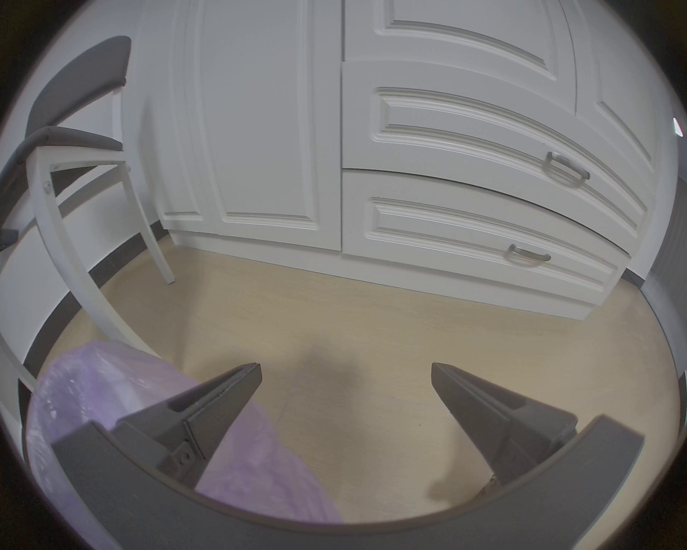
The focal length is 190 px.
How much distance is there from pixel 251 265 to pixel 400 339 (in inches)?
17.83

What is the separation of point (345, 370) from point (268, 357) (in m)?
0.143

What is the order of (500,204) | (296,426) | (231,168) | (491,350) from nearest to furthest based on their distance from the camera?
(296,426) → (500,204) → (491,350) → (231,168)

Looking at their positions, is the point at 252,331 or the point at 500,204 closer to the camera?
the point at 500,204

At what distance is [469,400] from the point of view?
0.198 ft

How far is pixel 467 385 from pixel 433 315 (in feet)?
1.145

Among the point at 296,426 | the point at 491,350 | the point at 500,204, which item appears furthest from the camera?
the point at 491,350

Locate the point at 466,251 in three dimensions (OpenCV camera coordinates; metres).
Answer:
(0.248, -0.048, 0.331)

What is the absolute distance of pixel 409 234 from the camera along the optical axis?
1.142 feet

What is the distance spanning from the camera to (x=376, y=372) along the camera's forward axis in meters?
0.291

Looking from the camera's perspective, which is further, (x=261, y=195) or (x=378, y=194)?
(x=261, y=195)

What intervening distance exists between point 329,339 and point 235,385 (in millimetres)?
286

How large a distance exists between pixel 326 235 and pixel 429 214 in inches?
8.57

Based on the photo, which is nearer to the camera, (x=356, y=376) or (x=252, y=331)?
(x=356, y=376)

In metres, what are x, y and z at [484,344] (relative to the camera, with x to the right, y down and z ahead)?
(0.292, 0.143, 0.313)

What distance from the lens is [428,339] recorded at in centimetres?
33.6

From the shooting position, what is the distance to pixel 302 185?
34.2cm

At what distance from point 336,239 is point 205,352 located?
364mm

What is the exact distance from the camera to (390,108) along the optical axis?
216 millimetres

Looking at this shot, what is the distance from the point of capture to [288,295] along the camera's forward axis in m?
0.432

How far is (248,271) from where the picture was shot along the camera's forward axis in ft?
1.642

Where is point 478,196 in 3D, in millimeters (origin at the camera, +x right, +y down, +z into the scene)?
(229, -134, 258)

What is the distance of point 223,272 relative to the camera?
49.7 cm
